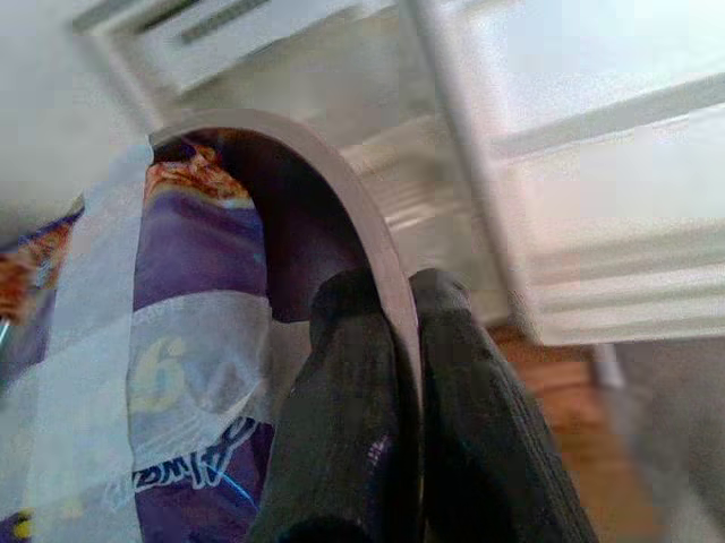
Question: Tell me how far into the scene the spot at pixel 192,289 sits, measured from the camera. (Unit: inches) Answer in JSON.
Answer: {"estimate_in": 4}

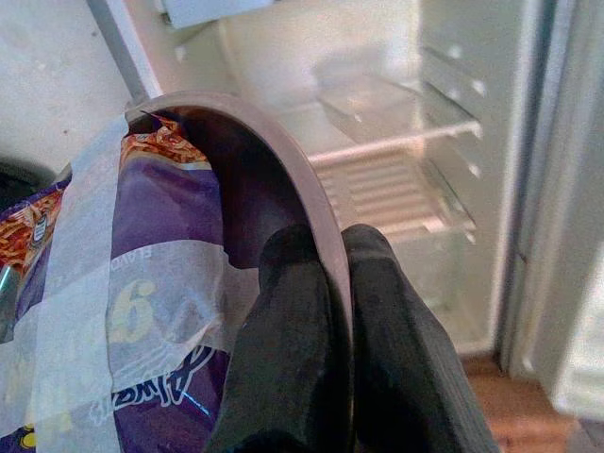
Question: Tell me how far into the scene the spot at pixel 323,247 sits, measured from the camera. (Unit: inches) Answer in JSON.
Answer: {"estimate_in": 3}

